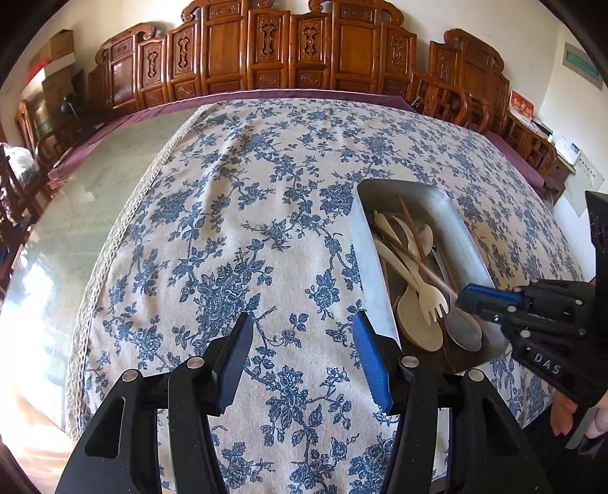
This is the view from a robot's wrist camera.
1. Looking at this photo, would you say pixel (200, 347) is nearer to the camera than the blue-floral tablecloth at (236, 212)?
yes
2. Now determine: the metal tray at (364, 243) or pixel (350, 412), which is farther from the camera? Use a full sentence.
Between pixel (350, 412) and the metal tray at (364, 243), the one that lies farther from the camera is the metal tray at (364, 243).
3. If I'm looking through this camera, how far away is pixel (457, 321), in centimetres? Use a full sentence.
Along the camera's viewing axis, pixel (457, 321) is 18.5 centimetres out.
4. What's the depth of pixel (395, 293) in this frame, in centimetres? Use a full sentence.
The distance from the camera to pixel (395, 293) is 21.3 centimetres.
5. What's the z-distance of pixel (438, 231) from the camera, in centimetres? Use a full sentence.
Looking through the camera, pixel (438, 231) is about 26.4 centimetres away.
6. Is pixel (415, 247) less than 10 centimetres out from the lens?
no
